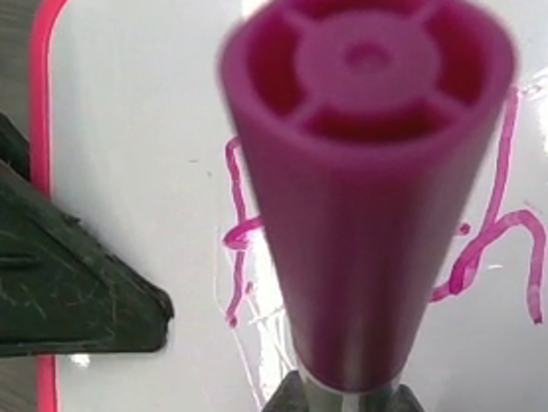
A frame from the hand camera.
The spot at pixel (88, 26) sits 0.22 metres from the camera.
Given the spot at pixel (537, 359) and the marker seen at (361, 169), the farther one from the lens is the spot at pixel (537, 359).
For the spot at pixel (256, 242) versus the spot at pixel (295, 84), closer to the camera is the spot at pixel (295, 84).
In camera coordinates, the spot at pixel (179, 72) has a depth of 0.21 metres.
